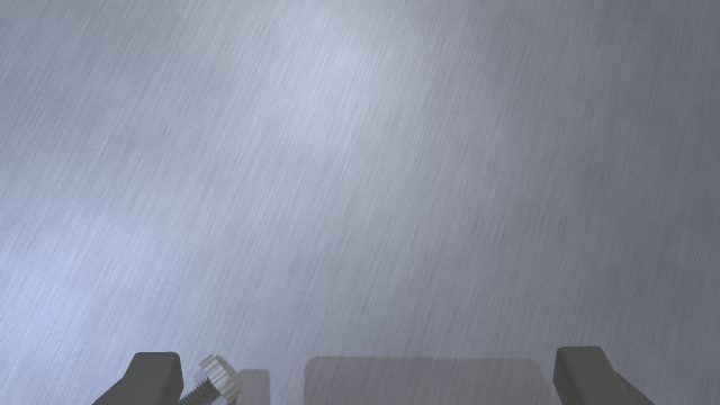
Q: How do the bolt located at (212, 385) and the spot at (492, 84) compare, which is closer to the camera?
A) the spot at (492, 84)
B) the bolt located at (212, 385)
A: B
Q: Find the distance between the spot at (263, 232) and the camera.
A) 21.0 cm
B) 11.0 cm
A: A
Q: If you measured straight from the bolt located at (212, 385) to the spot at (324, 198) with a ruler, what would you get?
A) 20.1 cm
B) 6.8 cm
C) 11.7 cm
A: B
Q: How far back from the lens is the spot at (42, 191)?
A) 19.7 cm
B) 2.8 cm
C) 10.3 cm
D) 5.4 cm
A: A
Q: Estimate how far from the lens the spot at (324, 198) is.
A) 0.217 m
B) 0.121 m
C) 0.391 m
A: A
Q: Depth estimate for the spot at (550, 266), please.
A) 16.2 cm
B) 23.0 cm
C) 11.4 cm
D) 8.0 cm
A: B
